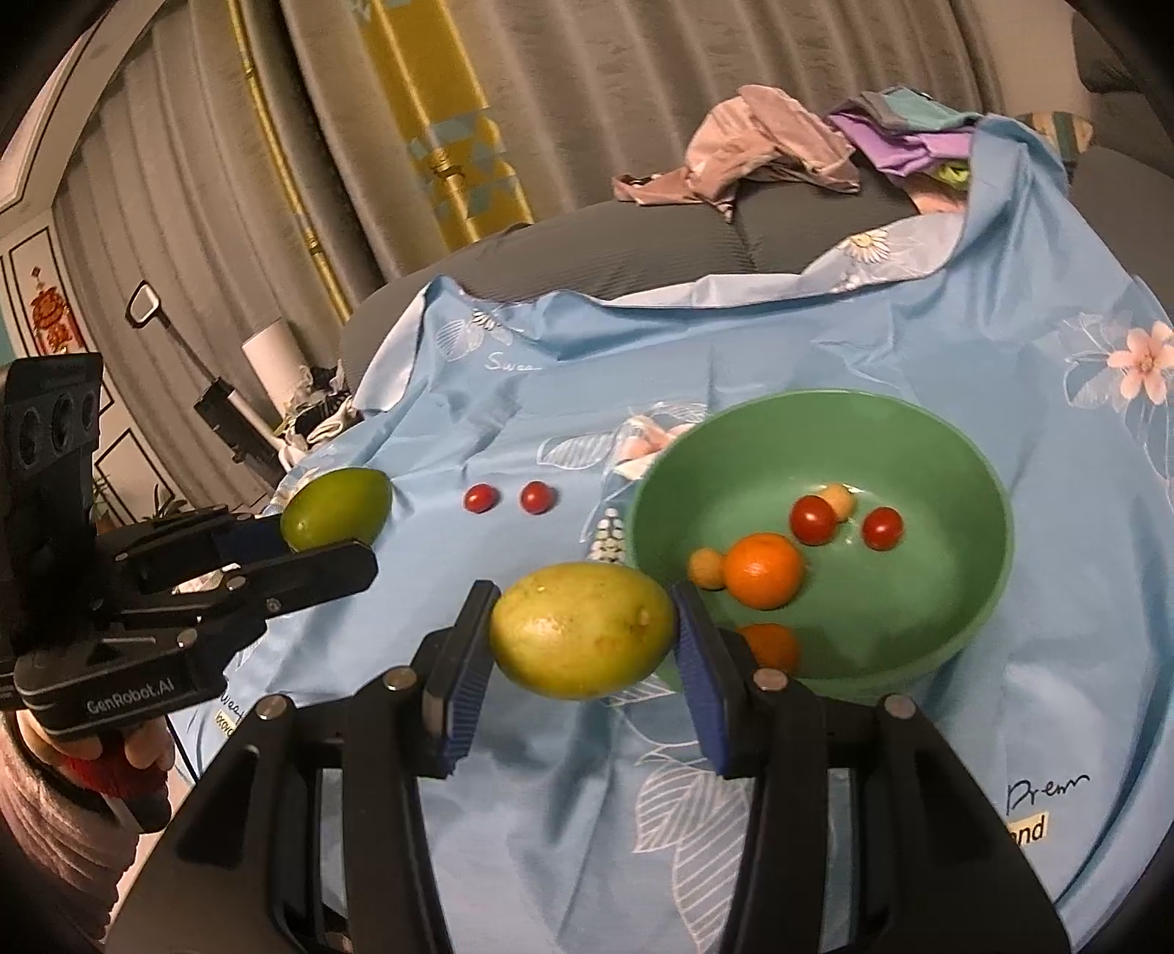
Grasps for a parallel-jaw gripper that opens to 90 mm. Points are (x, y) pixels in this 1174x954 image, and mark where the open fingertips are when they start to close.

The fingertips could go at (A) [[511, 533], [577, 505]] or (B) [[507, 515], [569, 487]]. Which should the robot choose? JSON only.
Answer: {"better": "B", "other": "misses"}

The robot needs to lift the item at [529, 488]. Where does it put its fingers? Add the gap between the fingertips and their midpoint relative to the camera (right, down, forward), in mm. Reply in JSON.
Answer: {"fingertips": [[513, 518], [564, 490]], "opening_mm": 51, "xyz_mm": [-44, 21, 390]}

